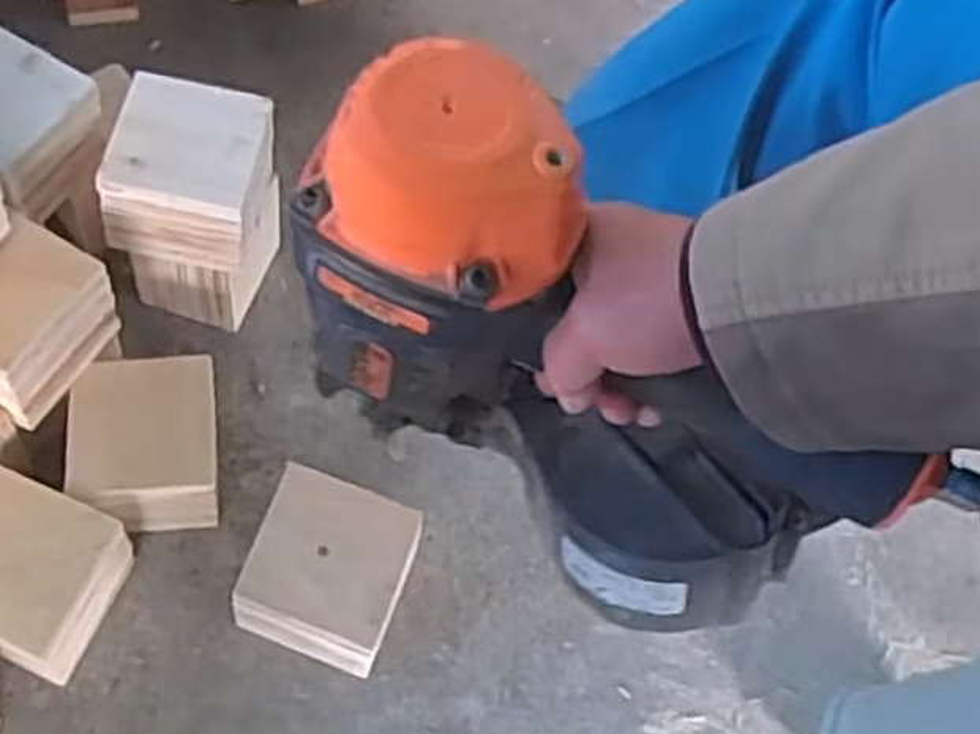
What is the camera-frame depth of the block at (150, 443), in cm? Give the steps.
Edge pixels: (140, 359), (140, 532)
Physical span parallel to the image plane: about 11.8 cm
Span in pixels = 532 - 359 = 173 px
Focal length: about 1130 px
Depth = focal length * physical span / span in pixels = 1130 * 11.8 / 173 = 77.1 cm
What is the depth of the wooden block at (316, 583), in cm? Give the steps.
Edge pixels: (360, 486), (292, 650)
Physical span parallel to the image plane: about 11.5 cm
Span in pixels = sqrt((360 - 292)^2 + (650 - 486)^2) = 178 px
Depth = focal length * physical span / span in pixels = 1130 * 11.5 / 178 = 73.0 cm
